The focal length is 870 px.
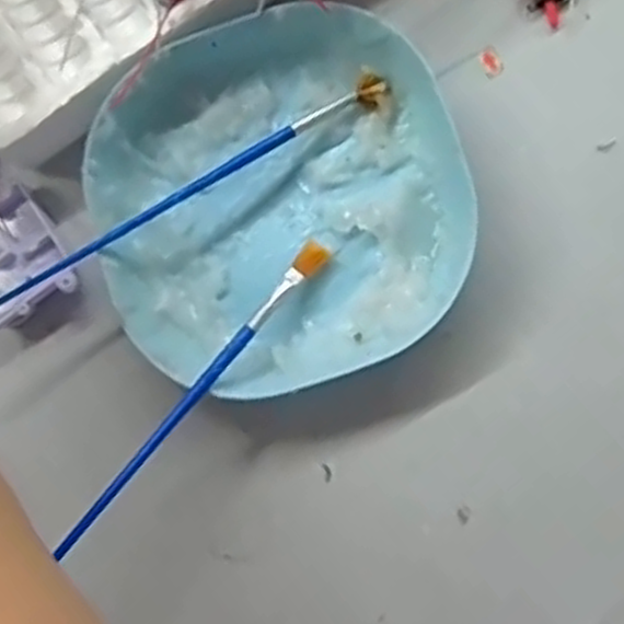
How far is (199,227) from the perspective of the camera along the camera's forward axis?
13.08 inches

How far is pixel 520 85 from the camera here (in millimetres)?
323

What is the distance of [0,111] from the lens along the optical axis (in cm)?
33.0

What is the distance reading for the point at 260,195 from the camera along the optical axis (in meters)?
0.333

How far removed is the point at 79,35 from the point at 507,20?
0.536 feet

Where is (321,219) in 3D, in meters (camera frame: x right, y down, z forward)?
(0.004, -0.035, 0.324)

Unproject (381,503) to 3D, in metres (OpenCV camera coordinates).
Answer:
(0.025, 0.067, 0.314)

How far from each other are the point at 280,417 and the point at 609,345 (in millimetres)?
119

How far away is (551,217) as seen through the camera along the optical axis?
31.4cm

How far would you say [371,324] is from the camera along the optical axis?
0.312 m

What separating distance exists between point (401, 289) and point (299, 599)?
11.4 centimetres

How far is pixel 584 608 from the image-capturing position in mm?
301

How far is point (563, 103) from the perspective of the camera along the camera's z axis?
0.321 m

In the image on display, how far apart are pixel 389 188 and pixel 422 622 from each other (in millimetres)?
153

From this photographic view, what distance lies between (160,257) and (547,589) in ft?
0.591

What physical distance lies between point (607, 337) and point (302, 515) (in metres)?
0.125

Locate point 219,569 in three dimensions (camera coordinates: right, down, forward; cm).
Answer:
(-3.2, 8.9, 31.1)

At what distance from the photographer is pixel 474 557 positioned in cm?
30.8

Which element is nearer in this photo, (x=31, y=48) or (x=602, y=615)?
(x=602, y=615)
